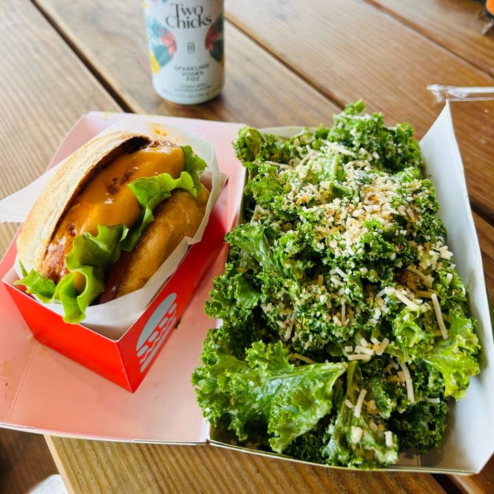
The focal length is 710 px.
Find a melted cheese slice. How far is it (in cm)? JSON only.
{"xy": [108, 200], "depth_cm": 39.1}
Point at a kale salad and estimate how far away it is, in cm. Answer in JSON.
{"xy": [337, 301], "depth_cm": 37.5}
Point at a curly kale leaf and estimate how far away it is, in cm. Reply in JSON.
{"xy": [265, 392], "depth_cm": 36.4}
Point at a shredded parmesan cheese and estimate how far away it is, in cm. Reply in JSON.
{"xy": [439, 316], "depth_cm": 37.7}
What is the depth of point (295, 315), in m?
0.384
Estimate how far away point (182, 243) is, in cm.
41.8
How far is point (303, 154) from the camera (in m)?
0.470
